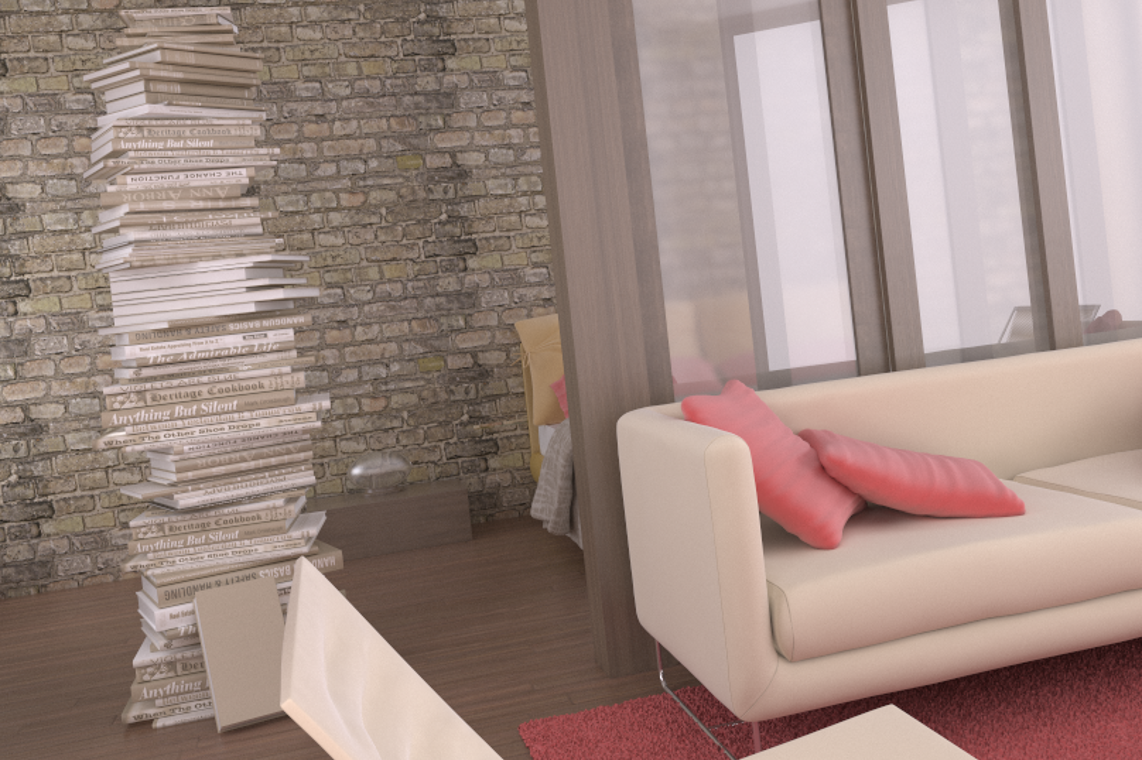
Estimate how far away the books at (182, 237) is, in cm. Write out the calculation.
Endpoints: (103, 240), (263, 226)
True span ≈ 49.4 cm
Span in the image = √((263 - 103)² + (240 - 226)²) = 161 px
Focal length ≈ 1250 px
Depth = focal length × true span / span in the image = 1250 × 49.4 / 161 = 383.5 cm
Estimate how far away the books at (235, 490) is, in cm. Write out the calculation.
Endpoints: (162, 505), (316, 479)
True span ≈ 47.7 cm
Span in the image = √((316 - 162)² + (505 - 479)²) = 156 px
Depth = focal length × true span / span in the image = 1250 × 47.7 / 156 = 382.2 cm
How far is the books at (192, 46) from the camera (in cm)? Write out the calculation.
Endpoints: (144, 43), (241, 50)
True span ≈ 30.2 cm
Span in the image = √((241 - 144)² + (50 - 43)²) = 97 px
Depth = focal length × true span / span in the image = 1250 × 30.2 / 97 = 389.2 cm
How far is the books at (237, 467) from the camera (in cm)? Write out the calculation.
Endpoints: (150, 477), (313, 452)
True span ≈ 50.3 cm
Span in the image = √((313 - 150)² + (477 - 452)²) = 165 px
Depth = focal length × true span / span in the image = 1250 × 50.3 / 165 = 381.1 cm
